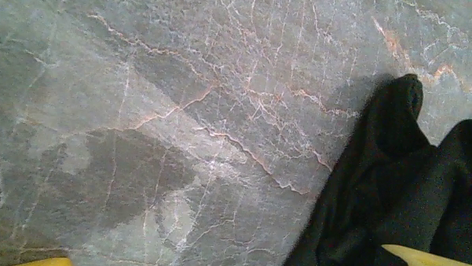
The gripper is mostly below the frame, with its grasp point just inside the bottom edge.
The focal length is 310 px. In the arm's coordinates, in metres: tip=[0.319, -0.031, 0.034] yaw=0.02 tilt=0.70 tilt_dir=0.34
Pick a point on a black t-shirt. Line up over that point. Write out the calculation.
Black t-shirt: at (393, 218)
Going straight down, the gripper lands at: (177, 229)
Error right in the picture ≈ 0.089 m
Error up in the picture ≈ -0.010 m, after correcting for the viewing angle (in raw pixels, the point is above the landing spot)
Picture right, in the arm's axes = (cos(yaw), sin(yaw)) = (cos(0.02), sin(0.02)) = (1.000, 0.020)
Picture up, in the arm's axes = (-sin(yaw), cos(yaw)) = (-0.020, 1.000)
Move = error right × picture right + error up × picture up = 0.089 × (1.000, 0.020) + (-0.010) × (-0.020, 1.000) = (0.089, -0.008) m
Target = tip + move = (0.319, -0.031) + (0.089, -0.008) = (0.408, -0.039) m
Distance to move = √(0.089² + (-0.008)²) = 0.089 m
Already lined up (within 0.02 m)? 0.089 ≥ 0.02, so no
